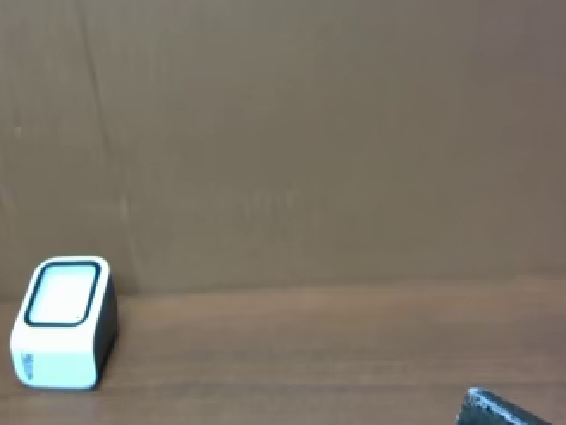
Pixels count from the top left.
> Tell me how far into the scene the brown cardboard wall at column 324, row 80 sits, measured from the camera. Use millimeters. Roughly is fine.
584
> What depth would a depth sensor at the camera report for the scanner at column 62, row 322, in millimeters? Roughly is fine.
532
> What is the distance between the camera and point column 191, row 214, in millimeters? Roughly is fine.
644
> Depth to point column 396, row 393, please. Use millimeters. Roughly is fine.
532
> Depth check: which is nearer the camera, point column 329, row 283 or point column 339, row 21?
point column 339, row 21
